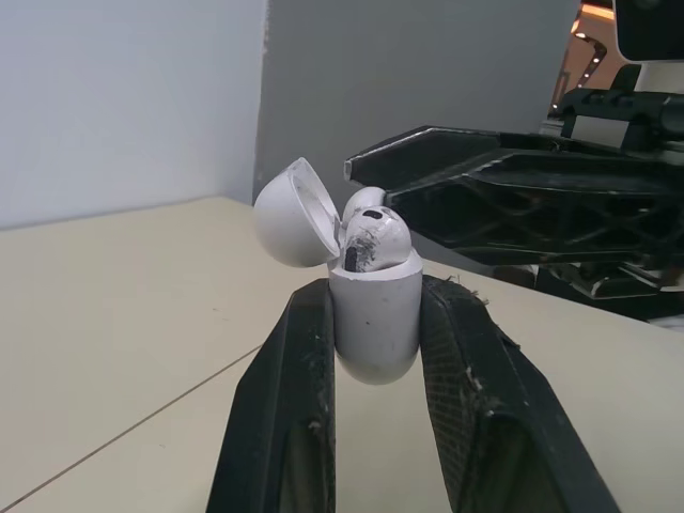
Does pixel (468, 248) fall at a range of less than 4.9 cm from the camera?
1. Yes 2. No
2.
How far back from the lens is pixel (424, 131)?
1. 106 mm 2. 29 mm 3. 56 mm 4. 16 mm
1.
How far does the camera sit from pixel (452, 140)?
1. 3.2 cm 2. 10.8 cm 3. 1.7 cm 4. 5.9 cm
2.
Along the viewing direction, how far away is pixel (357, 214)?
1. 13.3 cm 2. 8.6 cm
2.
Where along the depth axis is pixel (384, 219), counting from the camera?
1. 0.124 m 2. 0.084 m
2.
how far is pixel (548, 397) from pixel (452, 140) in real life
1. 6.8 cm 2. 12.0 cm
1.
